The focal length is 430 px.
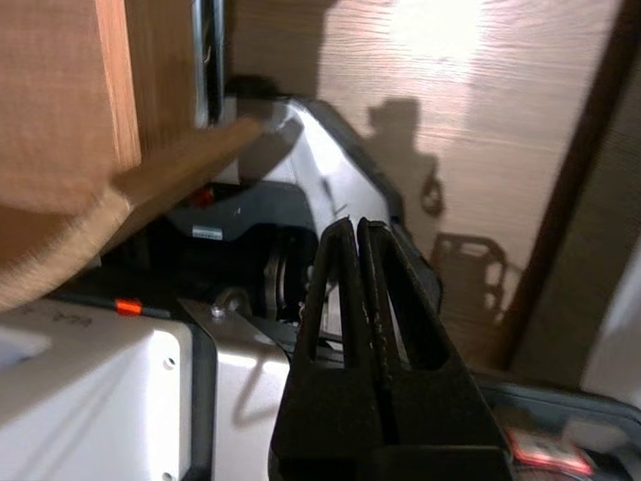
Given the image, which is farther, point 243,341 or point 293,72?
point 293,72

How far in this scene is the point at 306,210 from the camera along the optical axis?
0.562m

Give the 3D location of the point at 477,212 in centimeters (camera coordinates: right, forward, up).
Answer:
(27.4, 75.7, 5.0)

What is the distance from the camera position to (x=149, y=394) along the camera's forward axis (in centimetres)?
31.6

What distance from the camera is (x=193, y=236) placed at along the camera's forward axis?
25.40 inches

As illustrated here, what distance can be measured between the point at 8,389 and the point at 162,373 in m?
0.103

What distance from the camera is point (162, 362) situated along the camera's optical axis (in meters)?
0.317

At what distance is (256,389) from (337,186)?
286 mm

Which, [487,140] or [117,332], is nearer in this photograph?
[117,332]

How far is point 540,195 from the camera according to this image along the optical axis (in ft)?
2.373

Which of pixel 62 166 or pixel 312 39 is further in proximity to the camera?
pixel 312 39

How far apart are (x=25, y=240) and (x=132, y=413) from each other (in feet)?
0.464

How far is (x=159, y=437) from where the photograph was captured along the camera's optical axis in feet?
1.074

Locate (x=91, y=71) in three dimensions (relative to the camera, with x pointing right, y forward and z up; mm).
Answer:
(-138, 252, 102)

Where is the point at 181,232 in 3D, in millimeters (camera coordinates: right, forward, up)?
(-208, 631, 12)

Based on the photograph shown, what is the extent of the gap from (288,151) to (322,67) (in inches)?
10.32

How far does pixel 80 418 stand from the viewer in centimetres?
25.5

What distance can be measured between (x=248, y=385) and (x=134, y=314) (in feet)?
0.356

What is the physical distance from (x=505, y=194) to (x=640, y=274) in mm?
301

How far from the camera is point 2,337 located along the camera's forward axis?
11.51 inches

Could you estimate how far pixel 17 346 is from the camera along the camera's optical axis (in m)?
0.292
